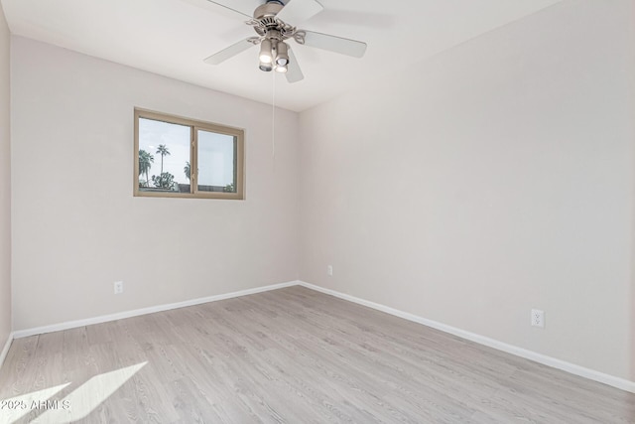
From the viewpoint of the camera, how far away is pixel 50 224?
2711 millimetres

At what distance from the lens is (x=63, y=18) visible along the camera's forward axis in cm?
234

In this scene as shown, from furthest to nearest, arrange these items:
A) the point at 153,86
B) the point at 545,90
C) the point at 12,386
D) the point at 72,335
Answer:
the point at 153,86 > the point at 72,335 > the point at 545,90 > the point at 12,386

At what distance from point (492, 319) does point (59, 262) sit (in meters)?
3.62

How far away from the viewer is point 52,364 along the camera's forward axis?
217 cm

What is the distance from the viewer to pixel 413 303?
3094 mm

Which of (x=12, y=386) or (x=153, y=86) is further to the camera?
(x=153, y=86)

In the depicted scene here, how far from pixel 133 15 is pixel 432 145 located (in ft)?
8.45

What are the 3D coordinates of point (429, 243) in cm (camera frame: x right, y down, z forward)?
(103, 29, 296)

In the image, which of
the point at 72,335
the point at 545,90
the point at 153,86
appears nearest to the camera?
the point at 545,90

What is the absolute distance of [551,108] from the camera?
222cm

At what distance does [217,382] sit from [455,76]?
2.95 meters

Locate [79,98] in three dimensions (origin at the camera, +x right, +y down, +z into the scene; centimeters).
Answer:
(-210, -100, 284)

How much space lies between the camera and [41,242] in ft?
8.79

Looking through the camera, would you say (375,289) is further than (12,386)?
Yes

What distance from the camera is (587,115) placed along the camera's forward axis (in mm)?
2062

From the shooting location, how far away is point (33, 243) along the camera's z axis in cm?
264

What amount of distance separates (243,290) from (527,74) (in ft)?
11.6

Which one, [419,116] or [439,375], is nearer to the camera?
[439,375]

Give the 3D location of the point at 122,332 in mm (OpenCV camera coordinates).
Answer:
(-1668, 1027, 2746)

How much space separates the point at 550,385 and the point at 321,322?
5.77ft

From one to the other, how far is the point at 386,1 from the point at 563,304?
235 cm

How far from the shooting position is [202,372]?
2092mm
